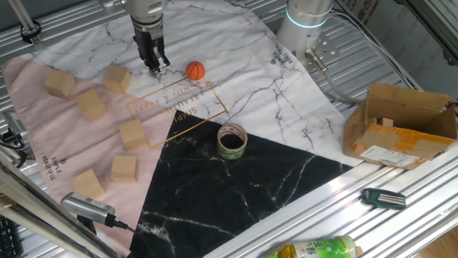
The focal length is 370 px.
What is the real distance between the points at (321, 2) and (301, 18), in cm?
7.8
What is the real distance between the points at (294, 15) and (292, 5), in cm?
3.2
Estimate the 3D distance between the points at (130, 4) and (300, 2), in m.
0.51
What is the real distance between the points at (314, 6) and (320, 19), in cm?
6.4
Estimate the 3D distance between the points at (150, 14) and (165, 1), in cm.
4.2
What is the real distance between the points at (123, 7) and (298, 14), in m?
0.53
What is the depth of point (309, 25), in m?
1.07
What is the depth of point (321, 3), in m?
1.00
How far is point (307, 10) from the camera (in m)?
1.02
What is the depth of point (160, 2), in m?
0.73
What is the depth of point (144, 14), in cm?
73.4
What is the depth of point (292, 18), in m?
1.08
